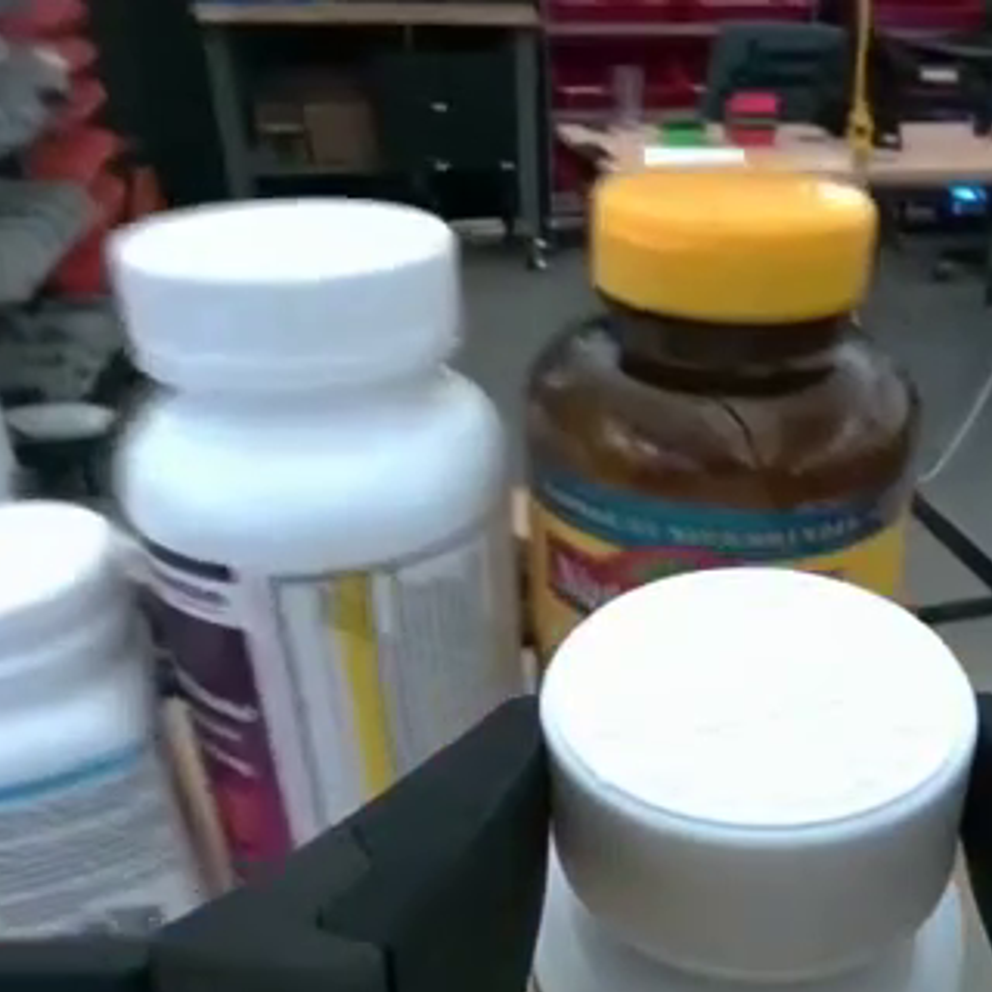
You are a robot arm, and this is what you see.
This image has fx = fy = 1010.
<question>Keeping the camera still, which direction would the cap at (x=757, y=702) have to move to be centred left-to-right in the image? Answer left or right.</question>
<answer>left</answer>
<question>Would a 1.6 cm gap between the fingers be wide enough for the cap at (x=757, y=702)?</question>
<answer>No</answer>
